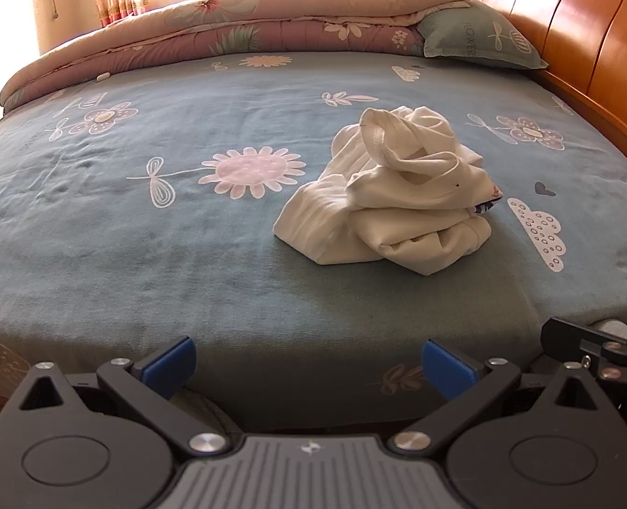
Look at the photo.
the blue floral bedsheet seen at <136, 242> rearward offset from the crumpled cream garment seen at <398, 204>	2.3 inches
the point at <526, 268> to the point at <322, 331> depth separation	1.9 inches
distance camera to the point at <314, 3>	35.7 inches
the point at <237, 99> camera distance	26.3 inches
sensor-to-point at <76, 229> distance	15.4 inches
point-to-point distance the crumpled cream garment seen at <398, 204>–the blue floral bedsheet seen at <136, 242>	11.4 inches
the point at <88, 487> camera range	1.6 inches
